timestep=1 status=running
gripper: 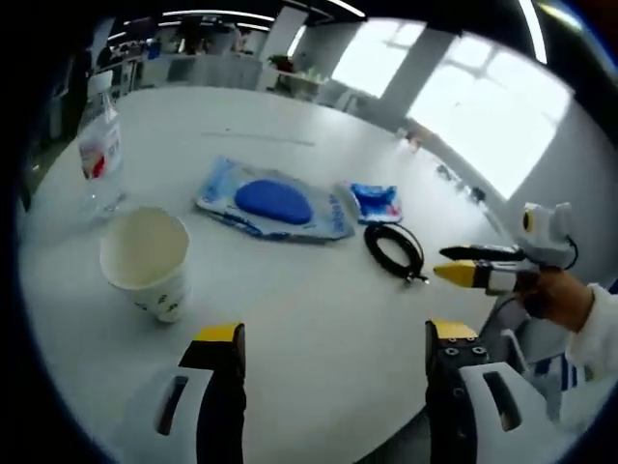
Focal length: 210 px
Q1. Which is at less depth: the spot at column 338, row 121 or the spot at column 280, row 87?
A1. the spot at column 338, row 121

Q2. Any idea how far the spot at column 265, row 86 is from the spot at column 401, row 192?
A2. 2948 mm

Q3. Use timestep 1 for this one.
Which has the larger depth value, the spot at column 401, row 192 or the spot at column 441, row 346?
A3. the spot at column 401, row 192

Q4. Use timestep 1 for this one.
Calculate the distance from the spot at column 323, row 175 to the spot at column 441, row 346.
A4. 376 mm

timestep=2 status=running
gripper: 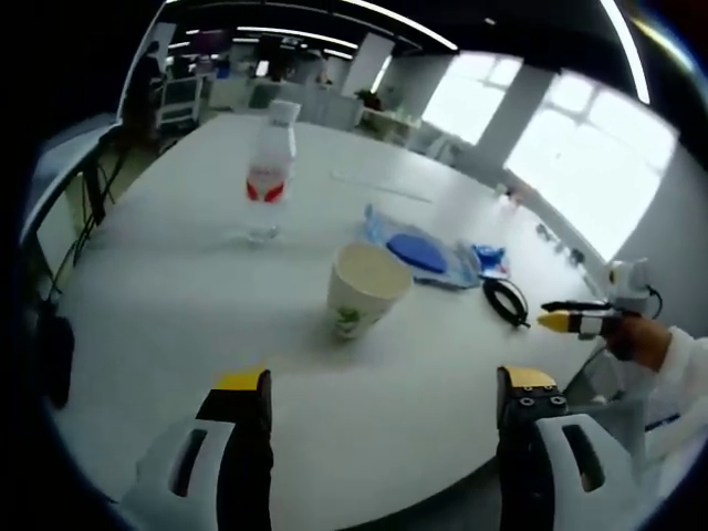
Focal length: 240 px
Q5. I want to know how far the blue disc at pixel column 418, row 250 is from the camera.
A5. 388 mm

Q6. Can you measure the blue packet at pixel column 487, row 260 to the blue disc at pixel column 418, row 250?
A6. 189 mm

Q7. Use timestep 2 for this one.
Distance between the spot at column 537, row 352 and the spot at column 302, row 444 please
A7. 405 mm

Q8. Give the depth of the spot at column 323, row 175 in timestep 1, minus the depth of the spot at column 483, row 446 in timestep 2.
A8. 215 mm

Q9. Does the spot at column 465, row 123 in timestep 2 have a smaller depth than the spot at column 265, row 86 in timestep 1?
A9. no

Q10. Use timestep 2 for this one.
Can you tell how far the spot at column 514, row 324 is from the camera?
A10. 369 mm

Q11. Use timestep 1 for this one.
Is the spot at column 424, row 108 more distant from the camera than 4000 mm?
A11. no

